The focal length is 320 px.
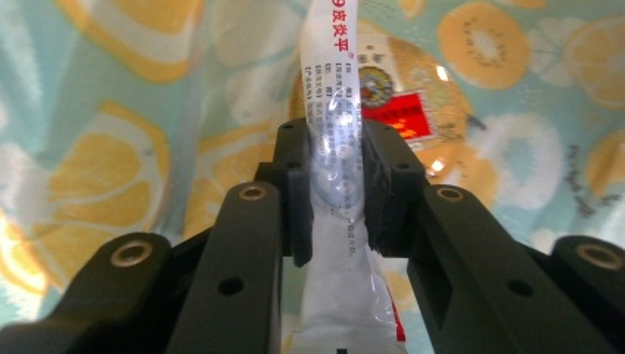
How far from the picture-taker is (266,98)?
0.146m

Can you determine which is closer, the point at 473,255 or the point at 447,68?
the point at 473,255

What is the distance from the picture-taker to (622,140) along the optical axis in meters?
0.147

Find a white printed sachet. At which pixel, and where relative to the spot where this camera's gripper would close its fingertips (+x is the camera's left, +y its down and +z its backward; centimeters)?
[335,148], offset (-0.2, -0.4, 1.5)

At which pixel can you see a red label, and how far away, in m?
[397,115], 0.123 m

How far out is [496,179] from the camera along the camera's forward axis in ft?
0.472

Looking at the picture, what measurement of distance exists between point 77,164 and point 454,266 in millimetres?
143

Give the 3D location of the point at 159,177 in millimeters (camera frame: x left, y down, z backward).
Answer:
(63, 0, -132)

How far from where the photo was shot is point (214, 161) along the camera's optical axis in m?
0.136

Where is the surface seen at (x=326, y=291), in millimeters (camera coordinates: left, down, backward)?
(-4, 33, -91)

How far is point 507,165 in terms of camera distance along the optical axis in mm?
146

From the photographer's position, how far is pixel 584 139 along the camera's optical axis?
0.150m

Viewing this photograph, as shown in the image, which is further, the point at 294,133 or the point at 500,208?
the point at 500,208

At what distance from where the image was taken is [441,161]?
4.77 inches

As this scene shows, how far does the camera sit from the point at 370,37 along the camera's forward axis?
0.427 feet

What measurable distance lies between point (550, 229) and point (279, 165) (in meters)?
0.131

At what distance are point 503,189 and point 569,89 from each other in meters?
0.065

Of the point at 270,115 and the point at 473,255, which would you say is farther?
the point at 270,115

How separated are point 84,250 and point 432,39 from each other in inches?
7.13
